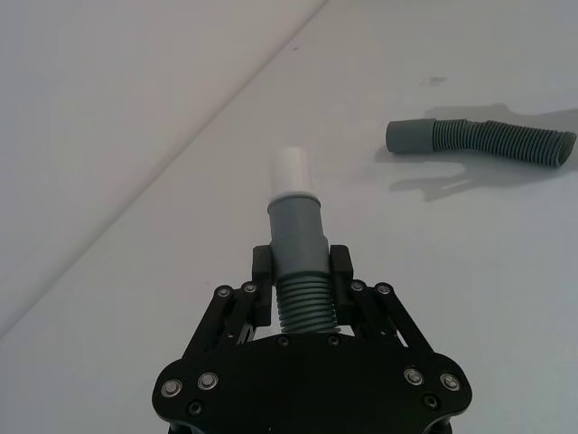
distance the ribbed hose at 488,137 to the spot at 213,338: 22.9 centimeters
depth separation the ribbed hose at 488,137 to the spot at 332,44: 19.2 centimeters
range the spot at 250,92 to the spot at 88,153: 19.7 centimeters
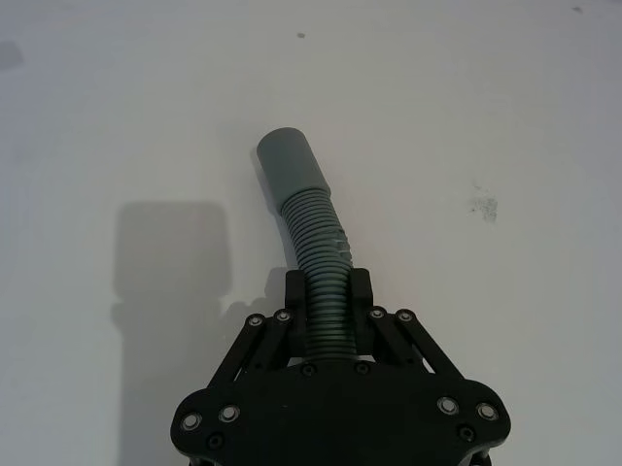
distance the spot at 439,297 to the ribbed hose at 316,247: 5.5 centimeters
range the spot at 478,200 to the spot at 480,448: 11.5 centimeters
